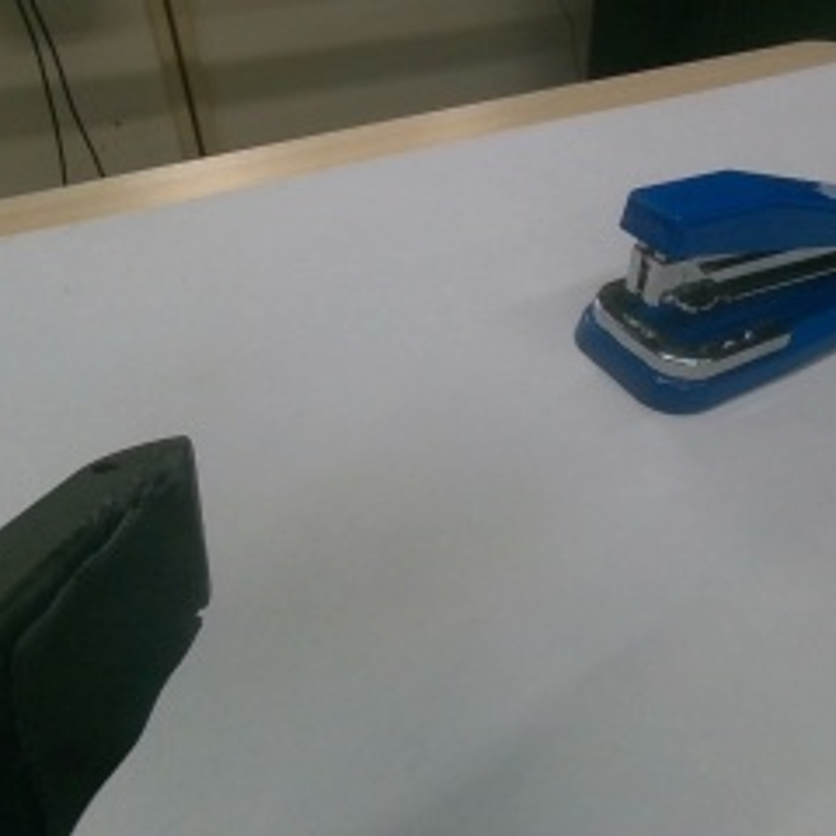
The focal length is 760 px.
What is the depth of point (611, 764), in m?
0.153
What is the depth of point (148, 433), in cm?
22.7
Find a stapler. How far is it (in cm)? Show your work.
Location: (775, 269)
Edges: (694, 179), (783, 372)
Size in the image = sqrt((783 - 694)^2 + (372 - 179)^2) = 213 px
Actual size ≈ 6.8 cm
Depth = focal length * actual size / size in the image = 760 * 6.8 / 213 = 24.3 cm
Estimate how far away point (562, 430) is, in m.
0.229
